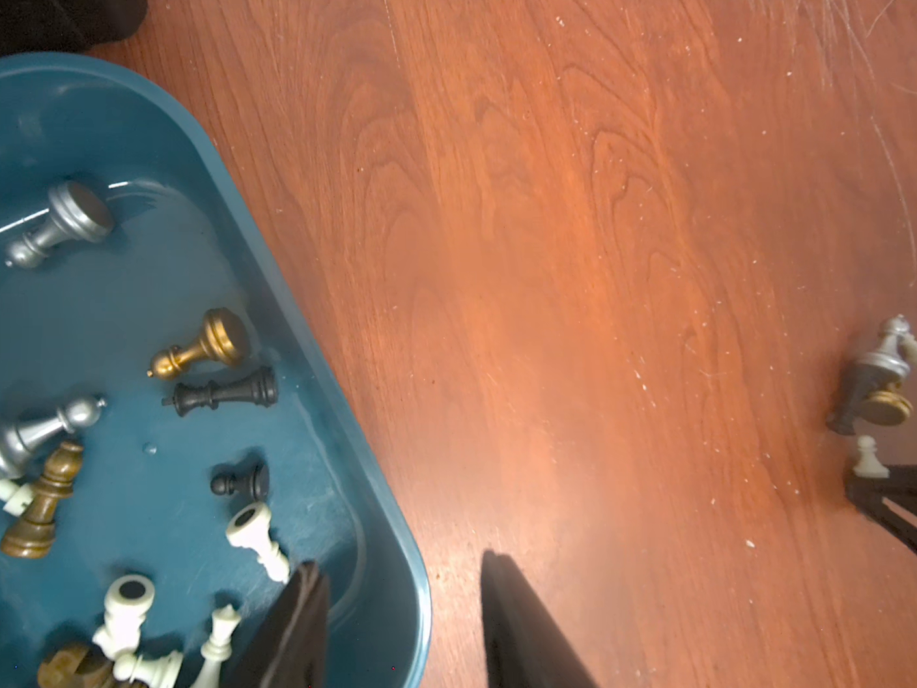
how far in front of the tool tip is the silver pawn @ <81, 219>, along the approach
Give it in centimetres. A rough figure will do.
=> About 12 centimetres along the axis.
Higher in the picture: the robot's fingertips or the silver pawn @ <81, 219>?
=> The silver pawn @ <81, 219> is higher in the picture.
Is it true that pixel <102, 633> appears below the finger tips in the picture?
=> Yes.
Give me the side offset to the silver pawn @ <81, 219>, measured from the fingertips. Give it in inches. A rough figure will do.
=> Best guess: 5 inches to the left.
